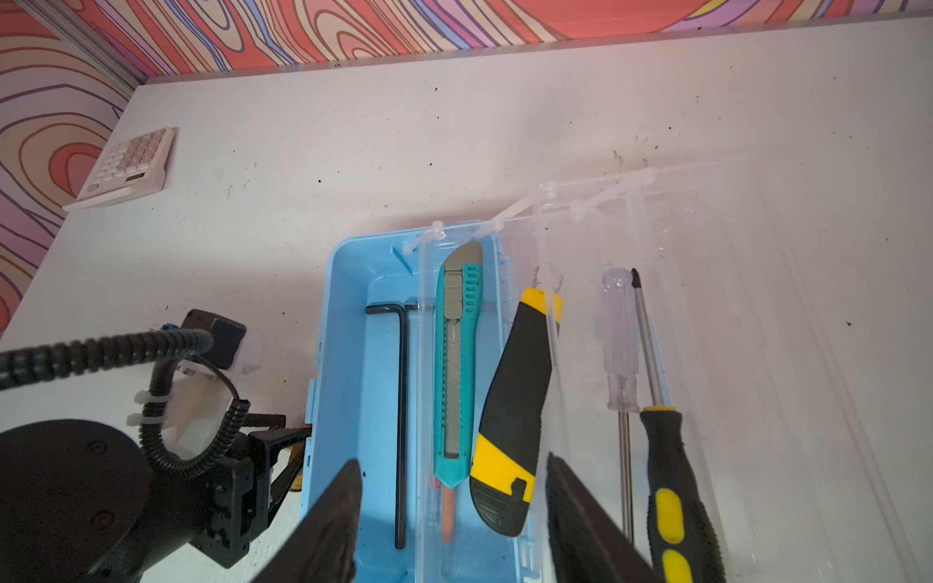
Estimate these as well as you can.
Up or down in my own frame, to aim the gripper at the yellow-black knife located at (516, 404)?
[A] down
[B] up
[A]
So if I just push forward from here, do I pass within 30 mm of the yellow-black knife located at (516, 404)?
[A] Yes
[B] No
[B]
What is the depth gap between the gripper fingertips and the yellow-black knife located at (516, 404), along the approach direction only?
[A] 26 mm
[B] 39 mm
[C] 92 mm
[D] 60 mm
[C]
